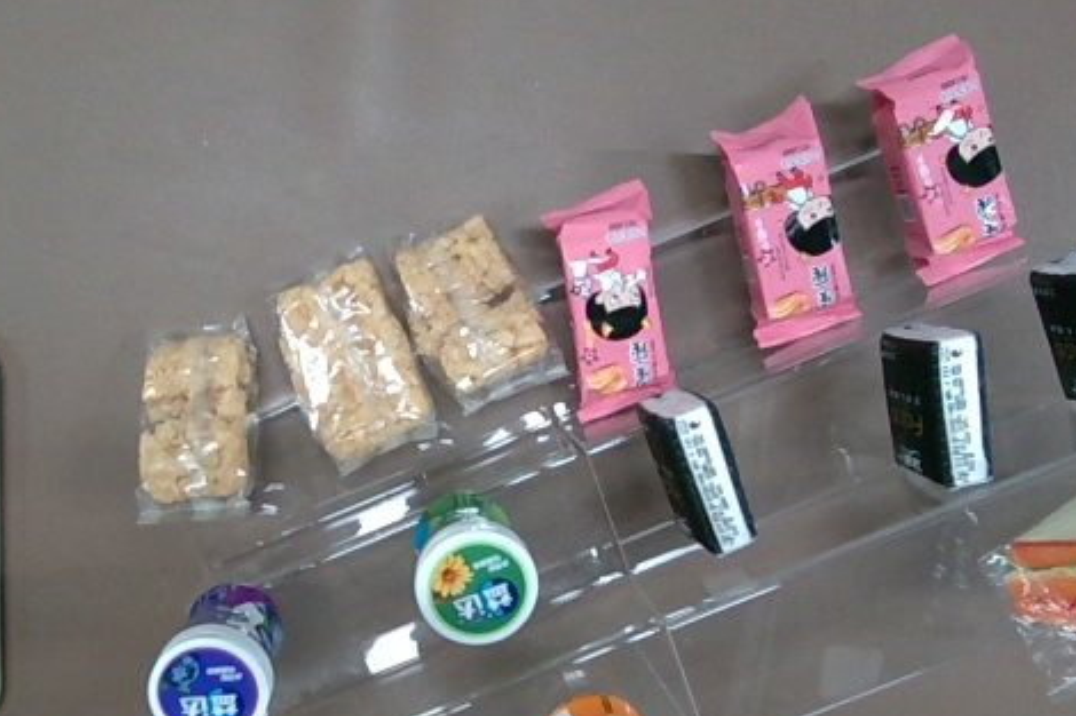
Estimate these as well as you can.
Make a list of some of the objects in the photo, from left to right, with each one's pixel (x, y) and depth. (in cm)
pink snack package: [605, 243], 46.9 cm
pink snack package: [777, 172], 46.3 cm
pink snack package: [932, 117], 46.0 cm

